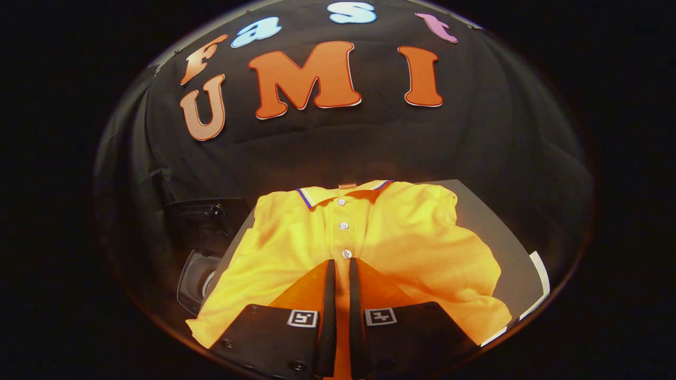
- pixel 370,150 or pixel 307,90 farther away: pixel 370,150
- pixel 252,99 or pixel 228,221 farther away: pixel 228,221
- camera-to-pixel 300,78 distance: 17.5 in
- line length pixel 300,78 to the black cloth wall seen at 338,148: 13.3 in
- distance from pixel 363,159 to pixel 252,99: 20.2 in
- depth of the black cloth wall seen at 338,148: 23.7 in
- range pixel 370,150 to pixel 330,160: 6.1 in
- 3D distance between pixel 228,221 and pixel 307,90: 35.8 in
